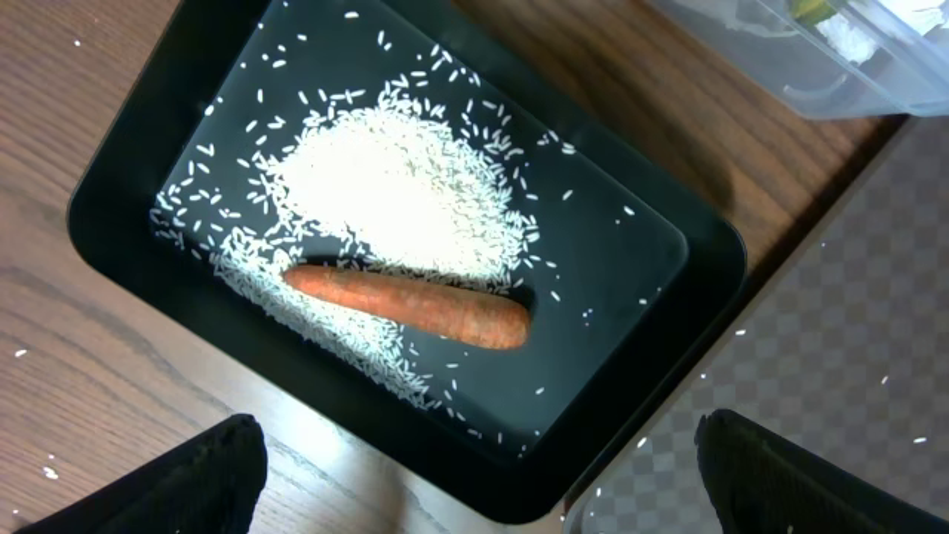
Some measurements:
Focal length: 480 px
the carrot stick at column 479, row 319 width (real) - 21 millimeters
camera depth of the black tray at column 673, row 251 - 258 millimeters
